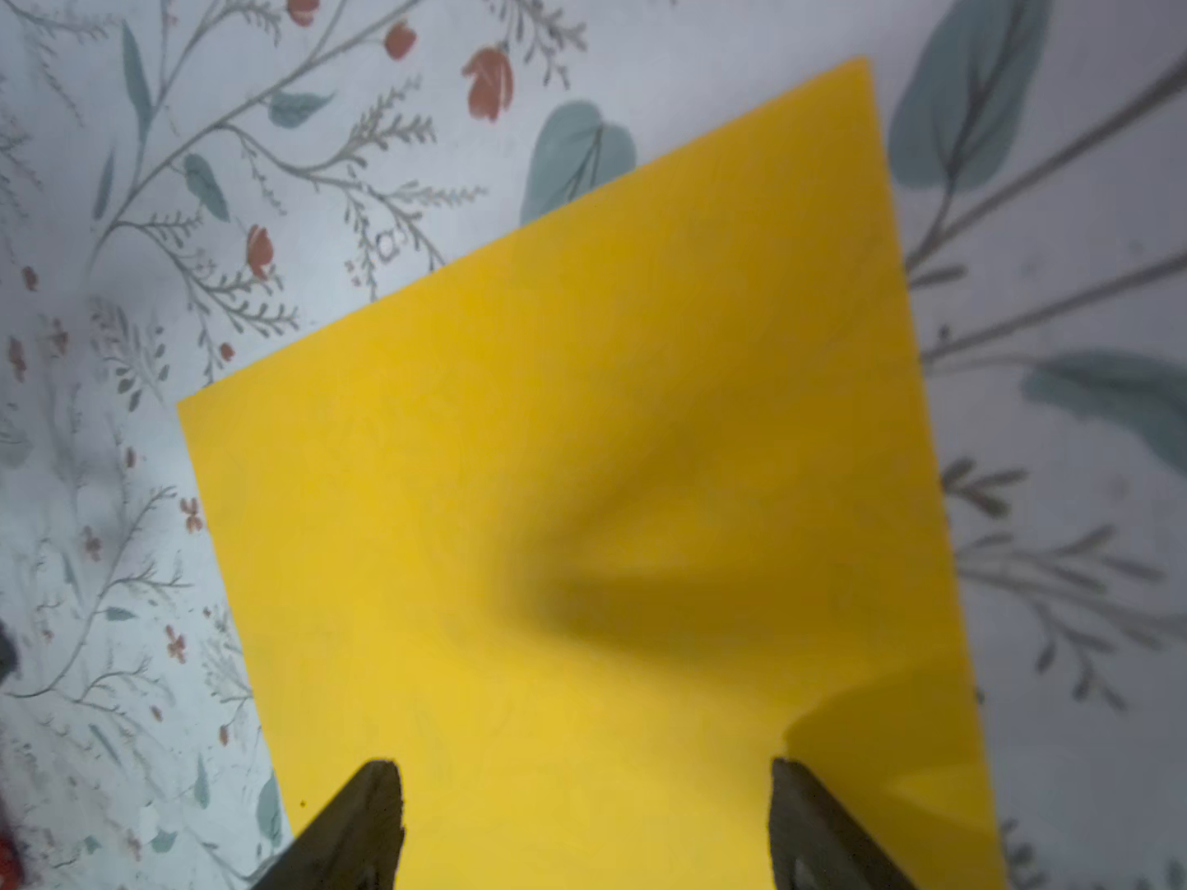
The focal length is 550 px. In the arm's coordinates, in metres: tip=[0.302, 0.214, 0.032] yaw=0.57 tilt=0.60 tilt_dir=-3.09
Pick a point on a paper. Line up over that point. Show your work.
Paper: at (570, 478)
Going straight down, the gripper lands at: (629, 732)
Gap right in the picture ≈ -0.013 m
Gap up in the picture ≈ 0.047 m
Picture right, in the arm's axes = (cos(yaw), sin(yaw)) = (cos(0.57), sin(0.57)) = (0.842, 0.540)
Picture up, in the arm's axes = (-sin(yaw), cos(yaw)) = (-0.540, 0.842)
Move = gap right * picture right + gap up * picture up = -0.013 * (0.842, 0.540) + 0.047 * (-0.540, 0.842) = (-0.036, 0.033) m
New position = tip + move = (0.302, 0.214) + (-0.036, 0.033) = (0.266, 0.247) m
Length of the move = sqrt((-0.036)^2 + 0.033^2) = 0.049 m
Lined up to begin with (within 0.02 m)? 0.049 >= 0.02, so no
